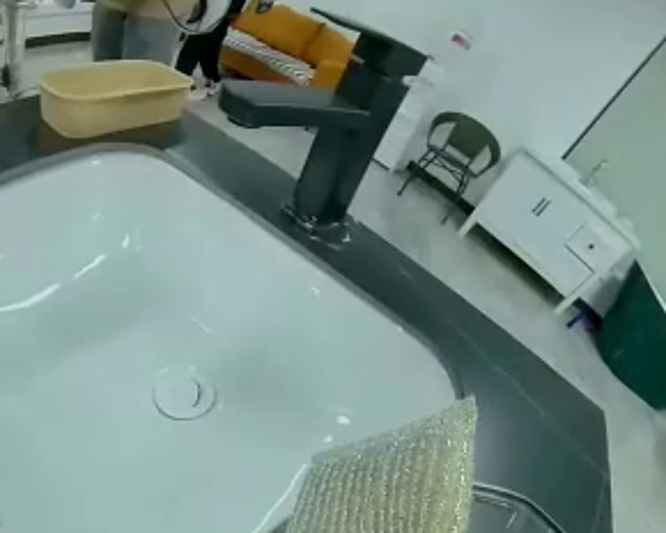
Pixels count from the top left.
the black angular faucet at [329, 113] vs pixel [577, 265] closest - the black angular faucet at [329, 113]
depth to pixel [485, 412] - 0.25 metres
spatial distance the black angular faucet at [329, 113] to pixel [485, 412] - 0.27 metres
